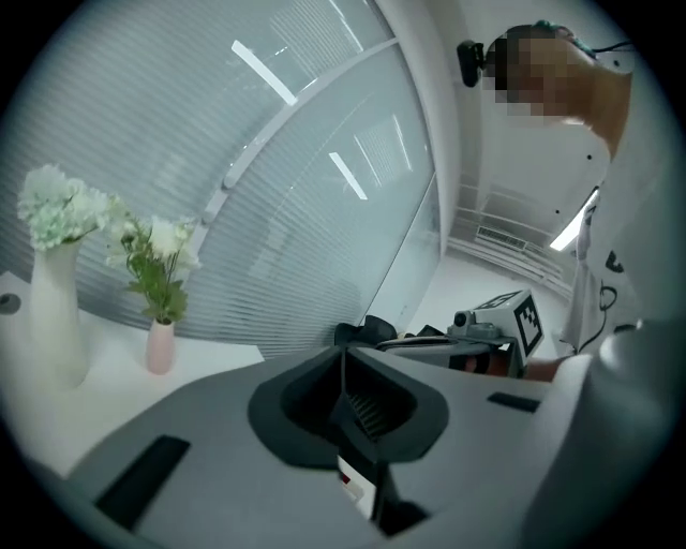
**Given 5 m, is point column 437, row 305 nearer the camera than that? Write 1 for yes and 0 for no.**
1

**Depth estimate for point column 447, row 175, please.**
1.48 m

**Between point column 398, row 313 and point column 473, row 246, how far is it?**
2.04 m

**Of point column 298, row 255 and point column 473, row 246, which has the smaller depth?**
point column 298, row 255

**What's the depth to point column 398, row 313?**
1.73 m

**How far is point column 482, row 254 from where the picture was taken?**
2.30 m

